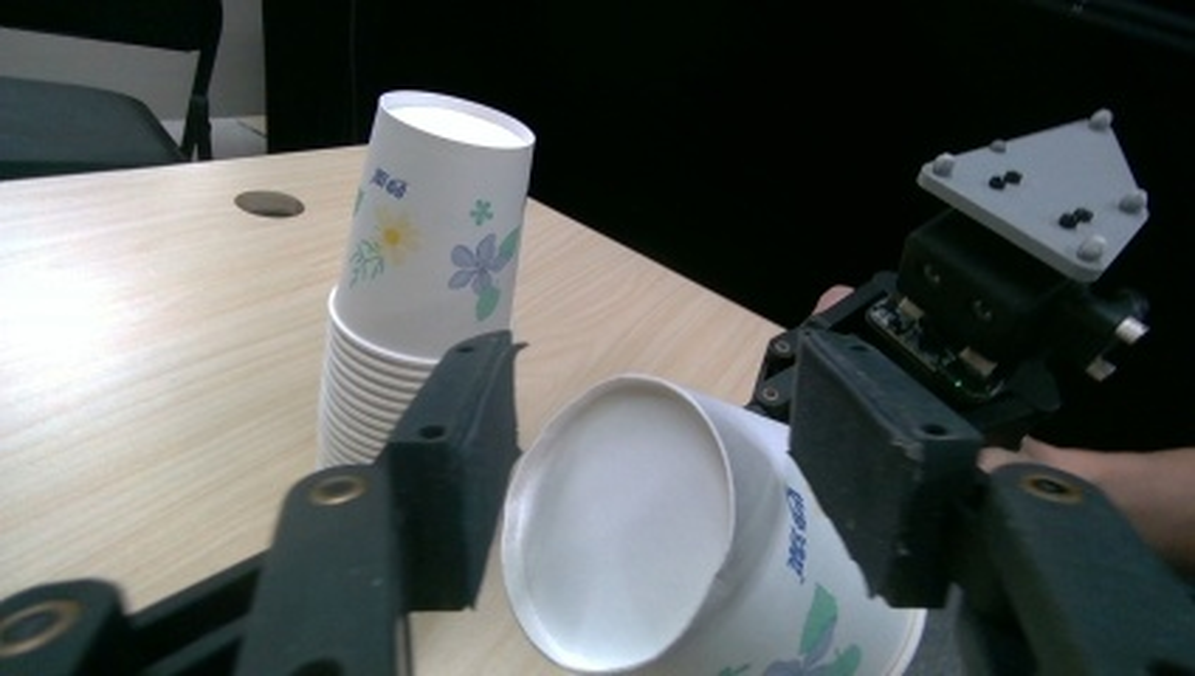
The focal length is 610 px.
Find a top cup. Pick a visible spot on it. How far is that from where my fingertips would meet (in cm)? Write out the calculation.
Where the fingertips would meet: pixel (650, 379), depth ≈ 11.4 cm
Top cup: pixel (424, 288), depth ≈ 20.9 cm
Forward = object depth − fingertip depth = 20.9 − 11.4 = 9.5 cm
Right of the fingertips ≈ -6.9 cm
Down from the fingertips ≈ -2.4 cm
Straight-line distance = √(forward² + right² + down²) = √(9.5² + (-6.9)² + (-2.4)²) = 12.0 cm
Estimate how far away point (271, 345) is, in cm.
35.2
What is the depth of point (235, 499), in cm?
26.5
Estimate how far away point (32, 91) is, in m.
1.010
